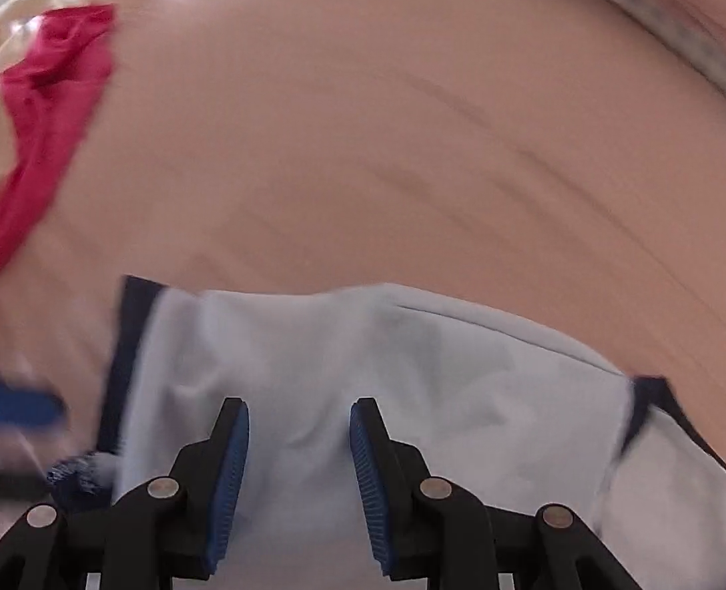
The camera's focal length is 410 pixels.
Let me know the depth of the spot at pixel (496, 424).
12.2 centimeters.

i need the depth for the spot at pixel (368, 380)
12.7 centimeters.

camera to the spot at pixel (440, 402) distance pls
12.6 centimeters.

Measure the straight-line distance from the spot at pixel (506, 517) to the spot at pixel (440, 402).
5.5 centimeters.

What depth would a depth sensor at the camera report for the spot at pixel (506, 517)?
7.3 centimeters.

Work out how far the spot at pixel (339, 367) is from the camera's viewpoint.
12.8 centimeters.

